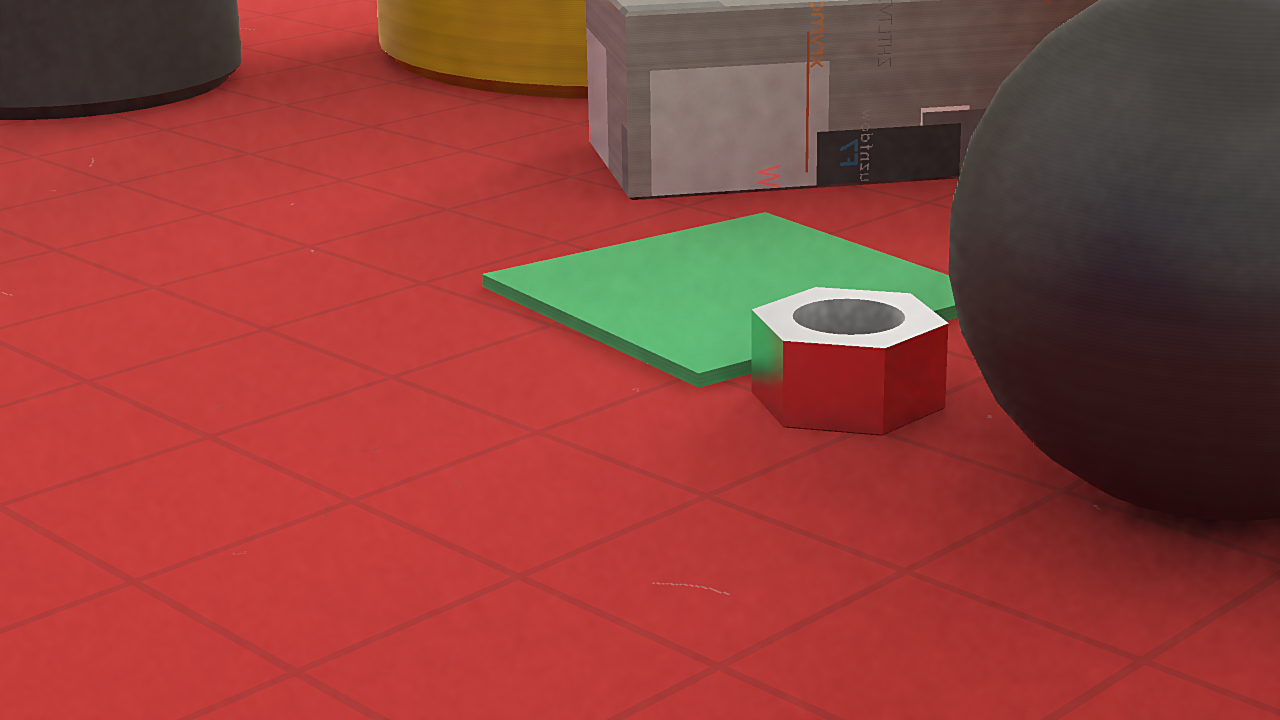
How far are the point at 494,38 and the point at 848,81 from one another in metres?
0.119

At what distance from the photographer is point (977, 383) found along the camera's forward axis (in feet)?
1.056

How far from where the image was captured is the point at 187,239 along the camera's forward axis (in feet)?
1.320

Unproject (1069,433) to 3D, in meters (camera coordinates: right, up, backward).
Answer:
(0.053, -0.009, -0.255)

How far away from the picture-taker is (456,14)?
515mm

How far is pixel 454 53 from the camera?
1.703 ft

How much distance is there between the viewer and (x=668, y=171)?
422 mm

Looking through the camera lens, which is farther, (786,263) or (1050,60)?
(786,263)

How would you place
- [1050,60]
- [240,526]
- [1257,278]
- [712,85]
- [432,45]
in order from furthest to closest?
[432,45] > [712,85] > [240,526] > [1050,60] > [1257,278]

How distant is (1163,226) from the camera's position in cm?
23.6

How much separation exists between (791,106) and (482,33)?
11.6 cm

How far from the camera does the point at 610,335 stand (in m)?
0.340

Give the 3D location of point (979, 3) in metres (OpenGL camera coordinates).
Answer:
(0.069, 0.072, -0.423)

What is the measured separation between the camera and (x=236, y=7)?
0.535 m

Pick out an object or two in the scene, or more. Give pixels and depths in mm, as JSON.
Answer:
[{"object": "tile", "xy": [705, 289], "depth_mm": 360}]

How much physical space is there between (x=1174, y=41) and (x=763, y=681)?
0.088 metres

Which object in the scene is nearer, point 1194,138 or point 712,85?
point 1194,138

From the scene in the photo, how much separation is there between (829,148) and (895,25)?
28 millimetres
